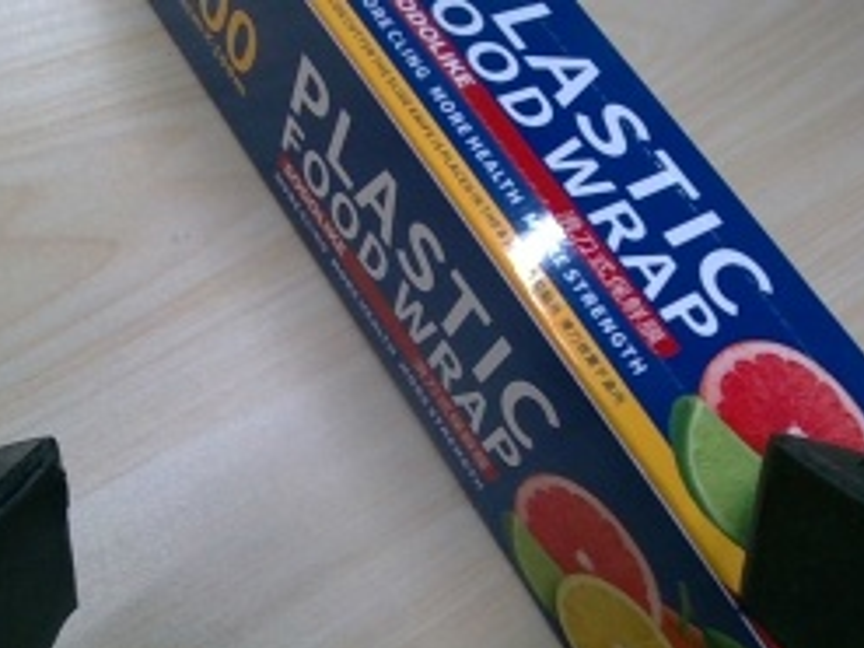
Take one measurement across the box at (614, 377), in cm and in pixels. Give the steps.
Physical span ≈ 7.0 cm
Opposite edges: (459, 478), (789, 266)
Span in pixels = √((789 - 459)² + (478 - 266)²) = 392 px
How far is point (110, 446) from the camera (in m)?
0.150
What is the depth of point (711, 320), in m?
0.122
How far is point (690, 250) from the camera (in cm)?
12.7
